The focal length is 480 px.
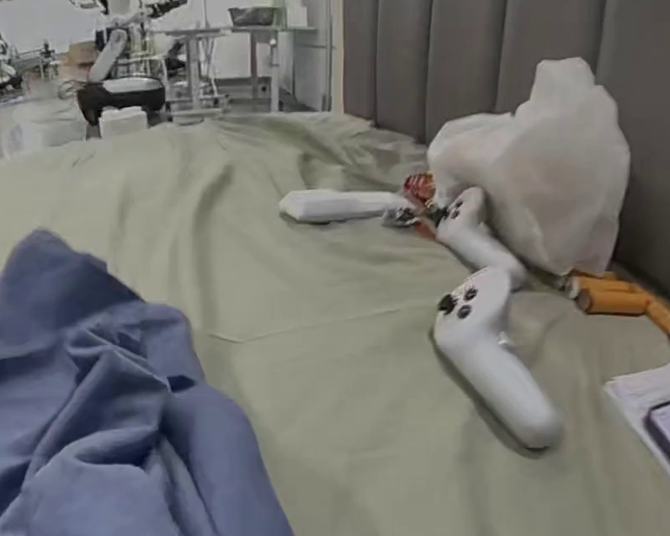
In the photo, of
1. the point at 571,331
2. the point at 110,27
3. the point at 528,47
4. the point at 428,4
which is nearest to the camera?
the point at 571,331

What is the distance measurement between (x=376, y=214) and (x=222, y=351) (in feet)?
0.894

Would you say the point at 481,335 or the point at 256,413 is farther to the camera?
the point at 481,335

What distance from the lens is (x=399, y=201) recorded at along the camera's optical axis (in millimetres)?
538

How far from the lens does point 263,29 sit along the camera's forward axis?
343.1cm

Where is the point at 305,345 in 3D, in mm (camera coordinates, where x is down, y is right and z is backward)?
(50, -19, -309)

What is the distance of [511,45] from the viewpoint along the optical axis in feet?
1.931

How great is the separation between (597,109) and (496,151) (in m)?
0.105

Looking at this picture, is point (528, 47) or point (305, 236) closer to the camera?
point (305, 236)

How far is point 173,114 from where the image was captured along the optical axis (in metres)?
3.612

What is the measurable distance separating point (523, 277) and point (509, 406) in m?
0.184

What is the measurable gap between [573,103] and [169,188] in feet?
1.461

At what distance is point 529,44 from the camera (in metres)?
0.558

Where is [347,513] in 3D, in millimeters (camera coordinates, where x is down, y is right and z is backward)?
(110, 9, -198)

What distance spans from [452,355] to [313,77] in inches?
146.98

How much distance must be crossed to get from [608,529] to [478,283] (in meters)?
0.173

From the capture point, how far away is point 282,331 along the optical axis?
318mm

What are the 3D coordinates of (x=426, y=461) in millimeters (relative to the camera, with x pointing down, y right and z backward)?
(96, 50, -232)

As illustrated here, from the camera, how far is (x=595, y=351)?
349 millimetres

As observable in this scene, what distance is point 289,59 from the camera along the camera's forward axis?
408.2 cm

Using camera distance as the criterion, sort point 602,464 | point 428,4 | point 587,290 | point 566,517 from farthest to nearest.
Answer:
point 428,4 > point 587,290 > point 602,464 > point 566,517

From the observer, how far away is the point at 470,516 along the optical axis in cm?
20.5
